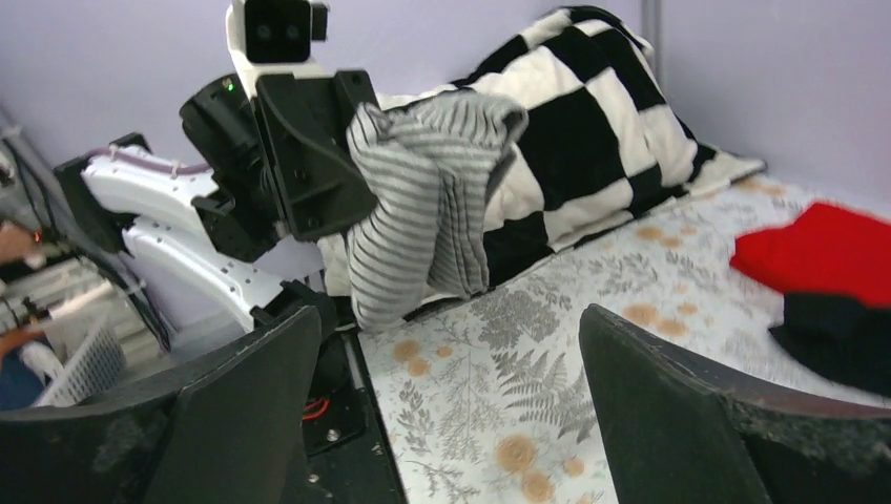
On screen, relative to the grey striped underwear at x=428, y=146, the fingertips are lower.
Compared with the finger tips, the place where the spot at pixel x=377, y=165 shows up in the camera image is higher.
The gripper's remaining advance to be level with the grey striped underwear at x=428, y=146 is 9.7 centimetres.
